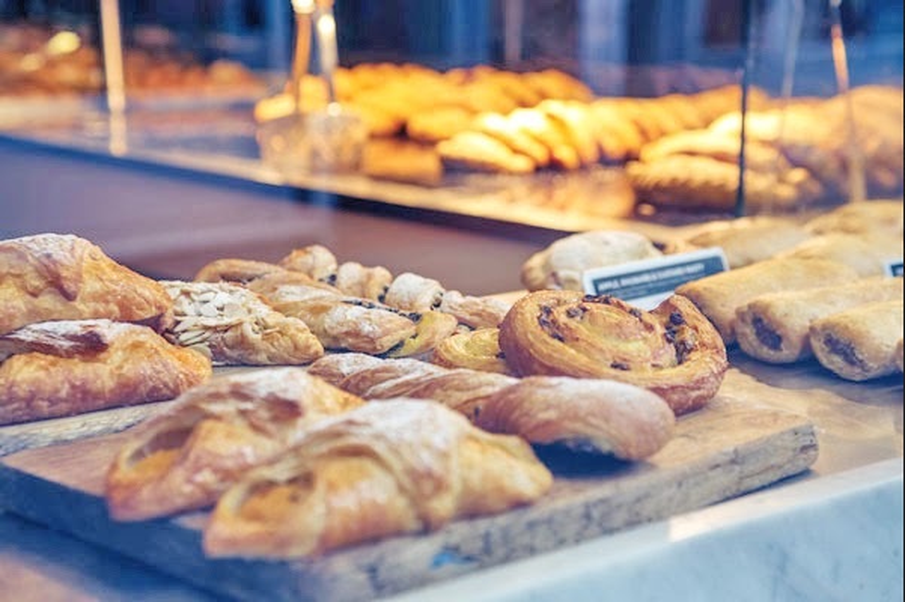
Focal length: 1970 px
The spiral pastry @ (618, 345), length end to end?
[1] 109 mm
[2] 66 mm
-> 1
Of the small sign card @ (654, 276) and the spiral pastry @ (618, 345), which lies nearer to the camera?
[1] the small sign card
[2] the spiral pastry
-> 2
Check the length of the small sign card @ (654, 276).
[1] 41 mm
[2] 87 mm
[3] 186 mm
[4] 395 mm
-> 2
